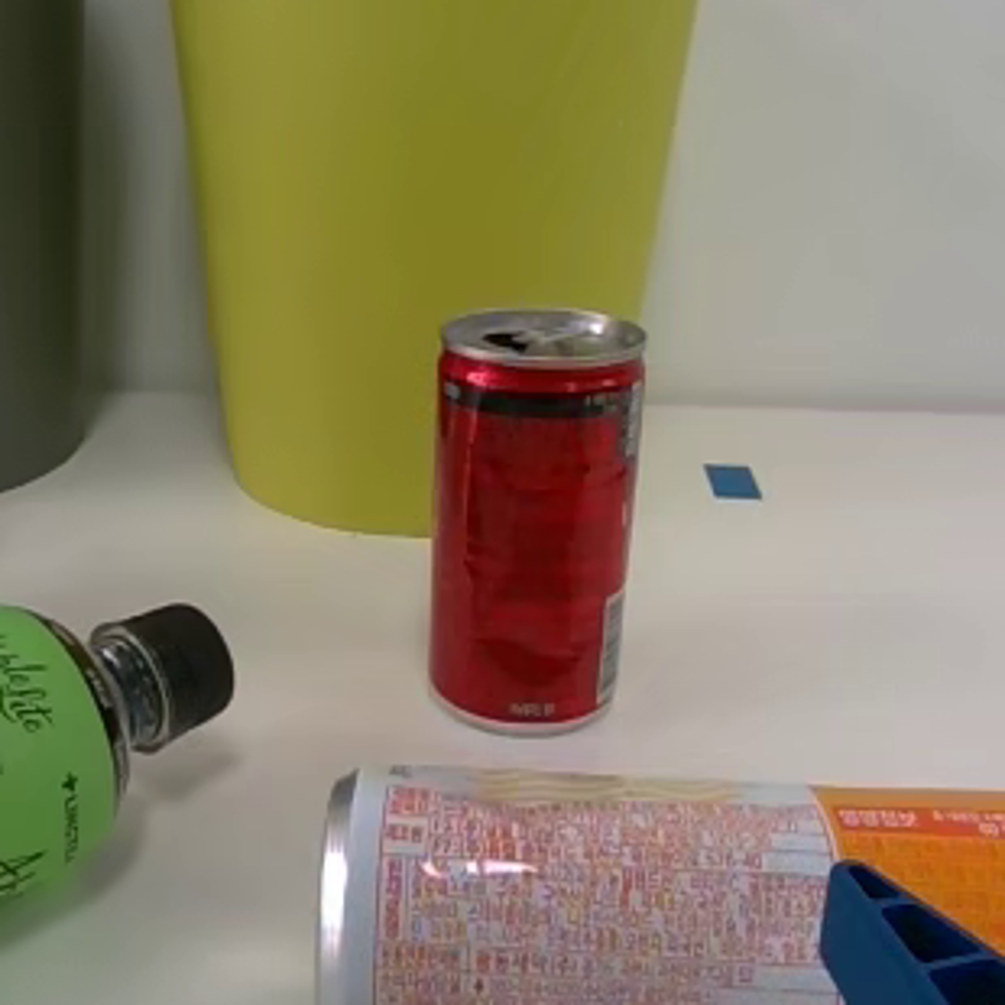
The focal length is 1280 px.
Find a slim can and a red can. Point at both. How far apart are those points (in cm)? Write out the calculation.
Slim can: at (429, 912), depth ~ 21.3 cm
Red can: at (539, 445), depth ~ 30.6 cm
Gap across the image ~ 9.1 cm
Depth gap = 30.6 - 21.3 = 9.3 cm
Distance = sqrt(gap across the image**2 + depth gap**2) = sqrt(9.1**2 + 9.3**2) = 13.0 cm
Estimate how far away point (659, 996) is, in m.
0.211
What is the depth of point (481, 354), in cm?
30.5
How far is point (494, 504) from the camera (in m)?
0.315
